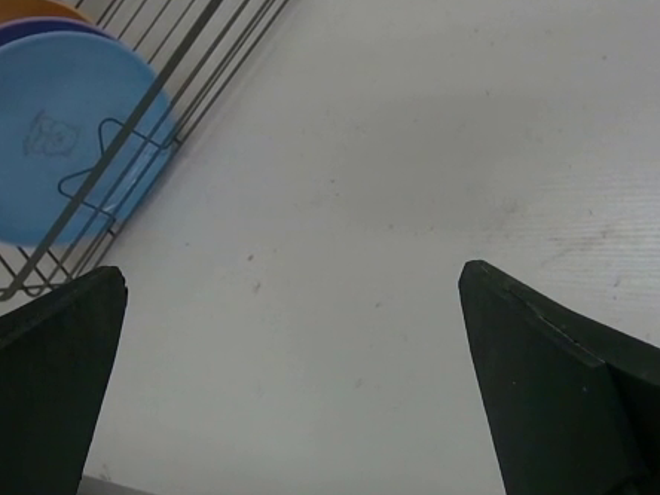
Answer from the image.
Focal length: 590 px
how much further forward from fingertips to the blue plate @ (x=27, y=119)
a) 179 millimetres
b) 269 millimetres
b
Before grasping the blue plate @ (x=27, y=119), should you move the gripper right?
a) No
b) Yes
a
